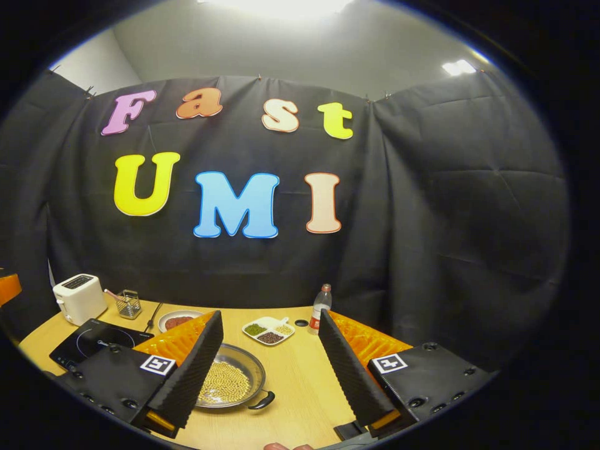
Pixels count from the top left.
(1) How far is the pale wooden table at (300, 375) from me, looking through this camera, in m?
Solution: I'd say 0.397 m.
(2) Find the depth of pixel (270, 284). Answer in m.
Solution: It's about 0.841 m away.
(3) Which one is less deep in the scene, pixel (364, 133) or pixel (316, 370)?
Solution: Pixel (316, 370) is nearer the lens.
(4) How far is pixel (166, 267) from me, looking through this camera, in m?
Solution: 0.694 m or so.
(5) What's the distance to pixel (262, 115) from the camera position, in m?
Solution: That's 0.794 m.
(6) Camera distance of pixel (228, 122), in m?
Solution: Its depth is about 0.746 m.
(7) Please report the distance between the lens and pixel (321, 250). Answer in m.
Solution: That's 0.919 m.
